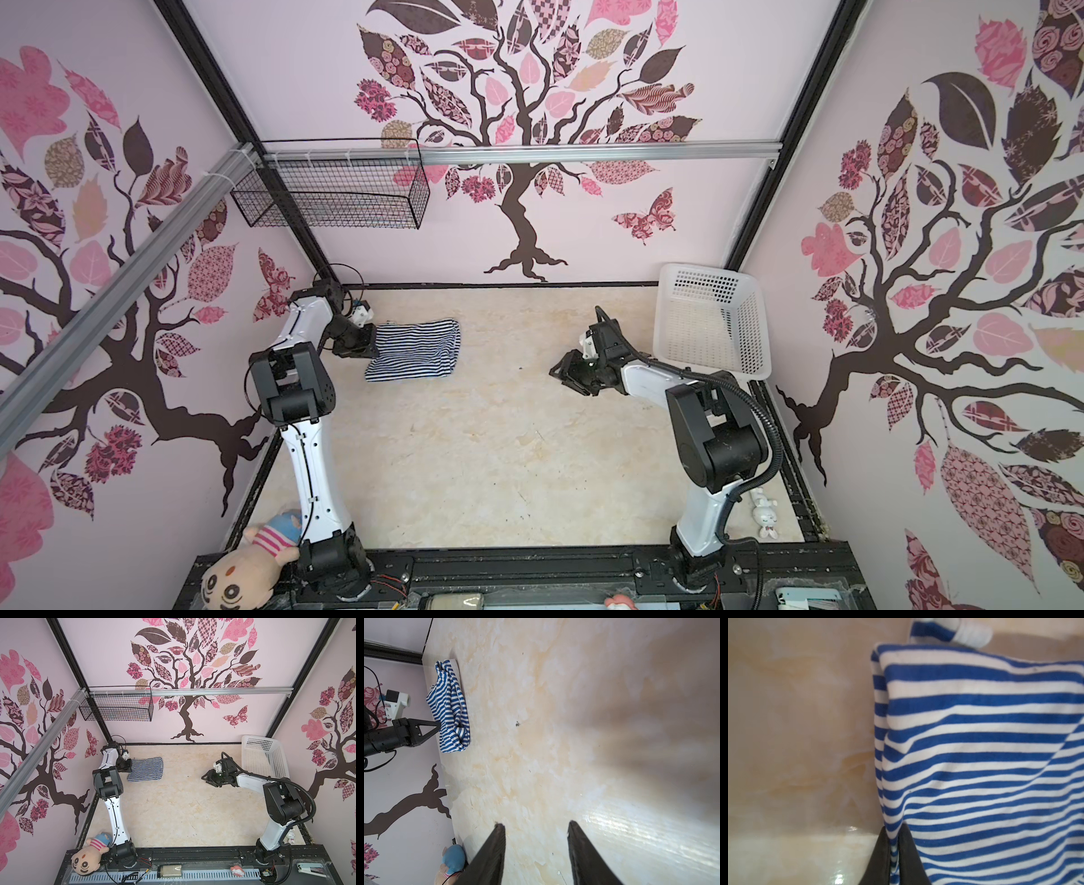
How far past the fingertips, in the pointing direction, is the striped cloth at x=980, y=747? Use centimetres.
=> The approach-axis offset between the TCP and the striped cloth at x=980, y=747 is 1.0 centimeters.
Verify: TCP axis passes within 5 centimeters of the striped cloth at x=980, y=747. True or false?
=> false
